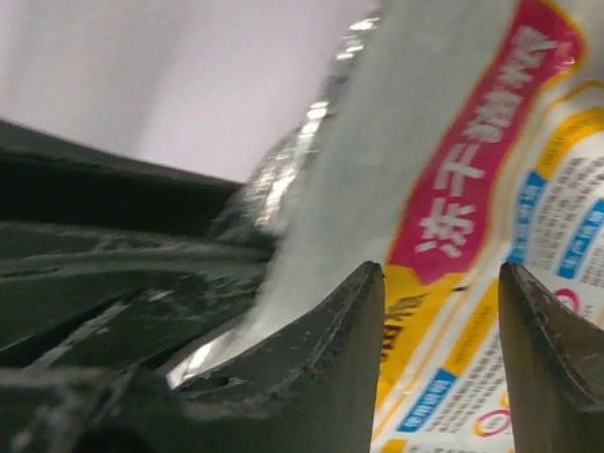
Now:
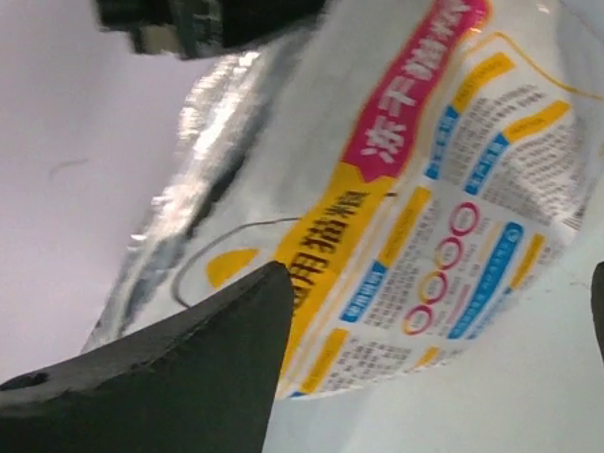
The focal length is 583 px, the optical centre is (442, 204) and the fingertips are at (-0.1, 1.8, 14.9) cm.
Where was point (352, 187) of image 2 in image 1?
[406, 292]
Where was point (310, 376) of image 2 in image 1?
out of view
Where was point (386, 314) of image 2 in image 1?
[453, 420]
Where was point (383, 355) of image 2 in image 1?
out of view
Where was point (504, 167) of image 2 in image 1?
out of view
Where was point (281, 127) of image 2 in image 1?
[300, 248]
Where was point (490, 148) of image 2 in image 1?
[588, 219]
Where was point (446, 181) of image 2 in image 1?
[534, 266]
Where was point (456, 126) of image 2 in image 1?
[542, 196]
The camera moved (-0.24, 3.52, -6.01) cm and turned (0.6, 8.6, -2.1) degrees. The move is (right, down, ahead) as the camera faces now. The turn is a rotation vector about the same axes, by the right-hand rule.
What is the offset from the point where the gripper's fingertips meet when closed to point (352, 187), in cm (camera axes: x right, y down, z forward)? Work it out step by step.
Match in image 1: (406, 292)
Lens distortion: small
Corrected for the turn = (406, 292) rotated by (-0.6, -8.6, 2.1) degrees = (313, 297)
Shift in y = 297 - 187 = 110 px
Pixels from centre = 297 - 204 = 93 px
Depth = (focal length * move down - pixels from centre * move ahead) / shift = (583 * 3.52 - 93 * (-6.01)) / 110 = (2052.16 - (-558.93)) / 110 = 2611.09 / 110 = 23.7 cm
Right of the camera = (x - centre x) * depth / focal length = (352 - 442) * 23.7 / 583 = -3.7 cm
Down from the camera = (y - centre y) * depth / focal length = (187 - 204) * 23.7 / 583 = -0.7 cm
Offset = (right, down, depth) - fingertips = (-3.7, -0.7, 23.7) - (-0.1, 1.8, 14.9) = (-3.6, -2.5, 8.8) cm
Between the fingers? no
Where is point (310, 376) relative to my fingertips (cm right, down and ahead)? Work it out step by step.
Match in image 1: out of view, so can't triangulate
Depth ≈ 28.6 cm
Right of the camera = (x - centre x) * depth / focal length = (310 - 442) * 28.6 / 583 = -6.5 cm
Down from the camera = (y - centre y) * depth / focal length = (376 - 204) * 28.6 / 583 = 8.4 cm
Offset = (right, down, depth) - fingertips = (-6.5, 8.4, 28.6) - (-0.1, 1.8, 14.9) = (-6.4, 6.6, 13.7) cm
Between the fingers? no
